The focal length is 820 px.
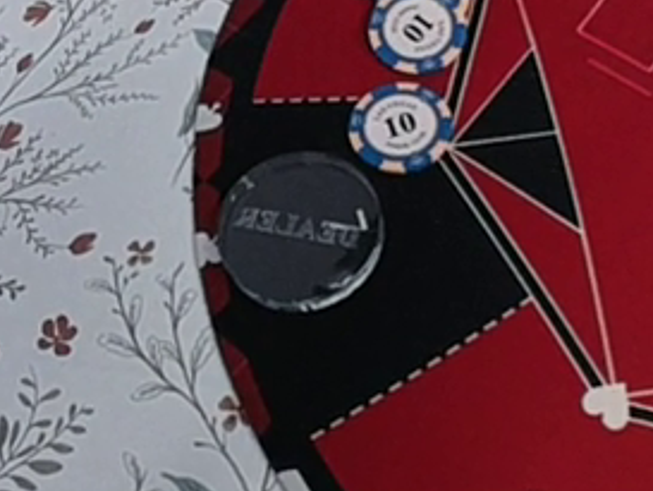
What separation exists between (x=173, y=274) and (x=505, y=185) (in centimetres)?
12.7

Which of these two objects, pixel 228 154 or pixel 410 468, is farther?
pixel 228 154

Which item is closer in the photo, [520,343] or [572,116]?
[520,343]

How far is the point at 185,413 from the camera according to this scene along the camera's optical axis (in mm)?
278

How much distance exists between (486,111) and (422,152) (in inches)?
1.26

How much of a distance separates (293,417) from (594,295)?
111 mm

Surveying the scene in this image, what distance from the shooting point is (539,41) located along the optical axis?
318mm

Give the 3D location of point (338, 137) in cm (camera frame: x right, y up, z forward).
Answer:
(0.5, 4.1, 31.3)

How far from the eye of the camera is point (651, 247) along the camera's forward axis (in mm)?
274

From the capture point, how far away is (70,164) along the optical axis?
0.333 meters

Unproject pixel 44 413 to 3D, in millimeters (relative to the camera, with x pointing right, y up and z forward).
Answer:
(-104, -63, 286)

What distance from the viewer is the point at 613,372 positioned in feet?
0.848

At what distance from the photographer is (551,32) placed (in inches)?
12.59

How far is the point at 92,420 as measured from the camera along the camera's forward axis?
0.282 meters

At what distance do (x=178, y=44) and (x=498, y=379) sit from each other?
0.659 ft

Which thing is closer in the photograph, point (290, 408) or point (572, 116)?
point (290, 408)

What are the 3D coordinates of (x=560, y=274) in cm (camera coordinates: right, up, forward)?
(8.1, -1.0, 27.6)

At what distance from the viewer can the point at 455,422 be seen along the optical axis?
0.853ft

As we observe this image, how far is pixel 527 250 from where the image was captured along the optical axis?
11.08 inches

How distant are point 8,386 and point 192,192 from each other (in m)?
0.105

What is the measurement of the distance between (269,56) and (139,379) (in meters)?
0.144

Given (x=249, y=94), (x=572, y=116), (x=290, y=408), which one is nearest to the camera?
(x=290, y=408)

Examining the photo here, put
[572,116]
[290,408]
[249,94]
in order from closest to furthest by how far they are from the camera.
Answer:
[290,408] → [572,116] → [249,94]
